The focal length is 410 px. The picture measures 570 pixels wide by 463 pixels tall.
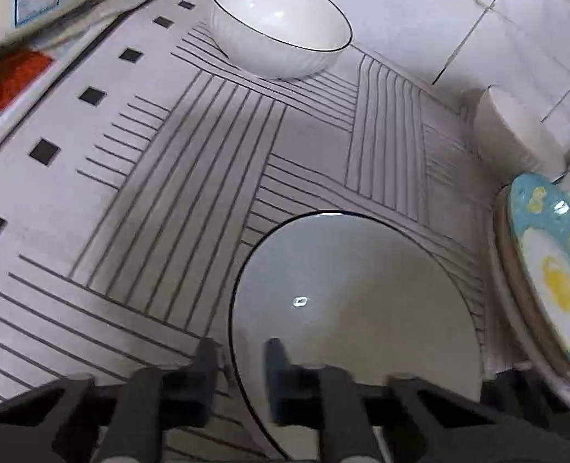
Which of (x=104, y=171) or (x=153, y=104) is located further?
(x=153, y=104)

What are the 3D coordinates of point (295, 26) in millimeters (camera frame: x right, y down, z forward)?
(13, -177, 324)

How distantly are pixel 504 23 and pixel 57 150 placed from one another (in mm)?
433

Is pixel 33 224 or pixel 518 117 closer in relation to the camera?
pixel 33 224

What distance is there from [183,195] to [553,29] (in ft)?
1.396

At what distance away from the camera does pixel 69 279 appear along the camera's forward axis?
0.169 m

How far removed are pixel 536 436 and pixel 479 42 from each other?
0.433 m

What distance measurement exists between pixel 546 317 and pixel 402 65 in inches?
12.44

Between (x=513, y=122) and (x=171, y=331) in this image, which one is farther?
(x=513, y=122)

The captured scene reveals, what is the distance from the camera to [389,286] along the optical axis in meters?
0.185

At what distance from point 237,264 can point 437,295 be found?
0.101 meters

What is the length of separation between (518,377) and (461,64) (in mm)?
354

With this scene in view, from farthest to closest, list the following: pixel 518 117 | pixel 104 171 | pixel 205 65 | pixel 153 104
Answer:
pixel 518 117, pixel 205 65, pixel 153 104, pixel 104 171

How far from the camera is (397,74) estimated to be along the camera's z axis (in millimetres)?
408

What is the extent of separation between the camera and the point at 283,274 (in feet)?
0.538

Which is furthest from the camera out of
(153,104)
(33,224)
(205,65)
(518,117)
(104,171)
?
(518,117)

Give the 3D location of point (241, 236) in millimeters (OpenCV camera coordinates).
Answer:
(-23, 3, 220)

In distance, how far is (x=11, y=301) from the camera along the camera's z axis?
0.152 metres

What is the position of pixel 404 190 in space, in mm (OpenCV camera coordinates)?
(90, -31, 299)

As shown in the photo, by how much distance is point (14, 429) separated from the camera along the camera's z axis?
59 mm

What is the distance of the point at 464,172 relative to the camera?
354 millimetres

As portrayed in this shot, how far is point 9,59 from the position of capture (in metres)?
0.227

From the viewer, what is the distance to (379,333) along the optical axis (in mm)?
185
